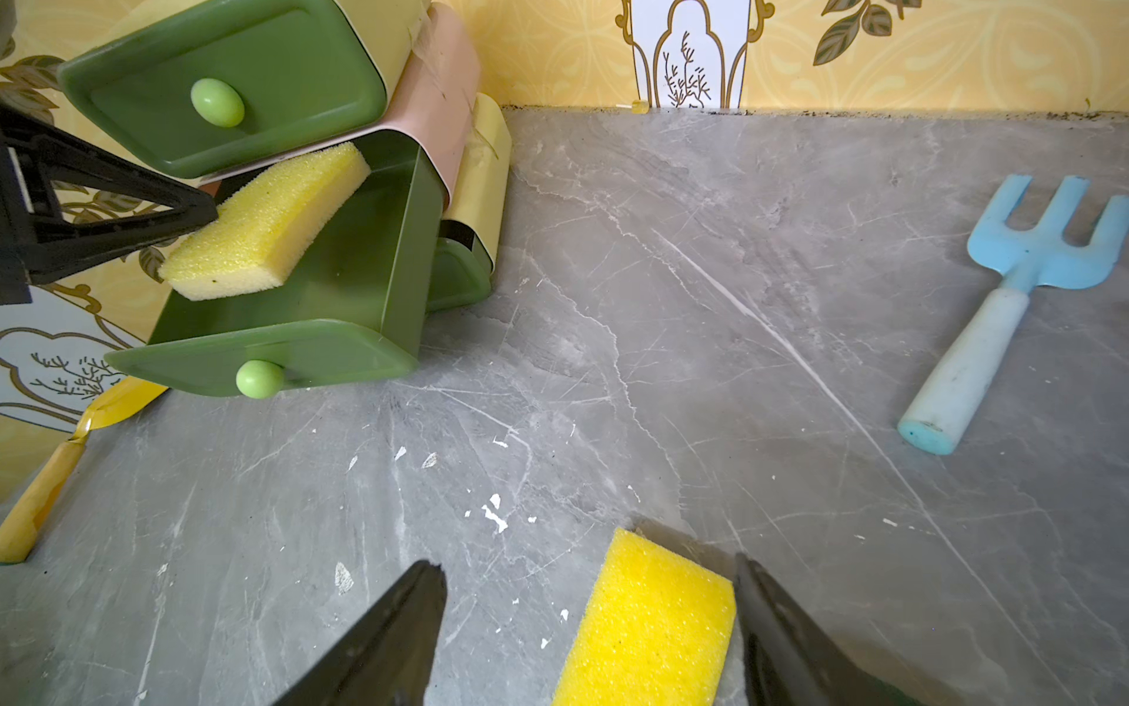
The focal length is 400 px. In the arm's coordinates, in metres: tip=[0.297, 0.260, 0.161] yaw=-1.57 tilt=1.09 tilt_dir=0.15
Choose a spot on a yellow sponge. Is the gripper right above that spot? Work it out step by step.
Yellow sponge: at (656, 626)
Where the gripper would land: (647, 620)
Offset right in the image ~ 0.004 m
Offset up in the image ~ -0.002 m
Image right, in the arm's axes = (cos(yaw), sin(yaw)) = (cos(-1.57), sin(-1.57)) = (0.001, -1.000)
Image up, in the arm's axes = (-sin(yaw), cos(yaw)) = (1.000, 0.001)
Move = offset right * image right + offset up * image up = 0.004 * (0.001, -1.000) + (-0.002) * (1.000, 0.001) = (-0.002, -0.004) m
Target = tip + move = (0.297, 0.260) + (-0.002, -0.004) = (0.295, 0.256) m
Distance to move = sqrt((-0.002)**2 + (-0.004)**2) = 0.004 m
Lined up (within 0.02 m)? 0.004 < 0.02, so yes
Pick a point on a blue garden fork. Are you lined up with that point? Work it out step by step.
Blue garden fork: at (1032, 256)
Where the gripper would land: (647, 620)
Offset right in the image ~ 0.245 m
Offset up in the image ~ 0.172 m
Image right, in the arm's axes = (cos(yaw), sin(yaw)) = (cos(-1.57), sin(-1.57)) = (0.001, -1.000)
Image up, in the arm's axes = (-sin(yaw), cos(yaw)) = (1.000, 0.001)
Move = offset right * image right + offset up * image up = 0.245 * (0.001, -1.000) + 0.172 * (1.000, 0.001) = (0.172, -0.245) m
Target = tip + move = (0.297, 0.260) + (0.172, -0.245) = (0.469, 0.015) m
Distance to move = sqrt(0.172**2 + (-0.245)**2) = 0.299 m
Lined up (within 0.02 m)? 0.299 >= 0.02, so no
